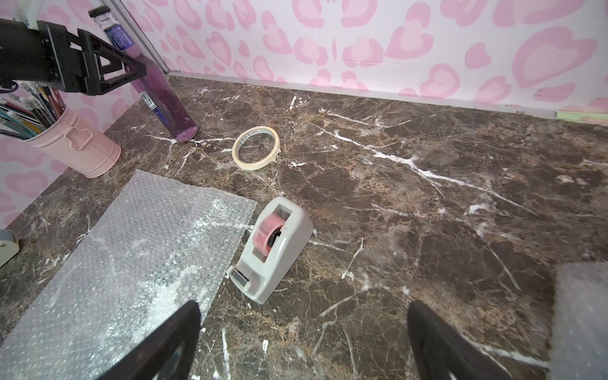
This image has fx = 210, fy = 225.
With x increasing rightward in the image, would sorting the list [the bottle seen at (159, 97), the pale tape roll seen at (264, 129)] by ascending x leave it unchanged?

yes

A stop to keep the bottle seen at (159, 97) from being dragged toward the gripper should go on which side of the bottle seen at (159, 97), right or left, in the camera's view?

right

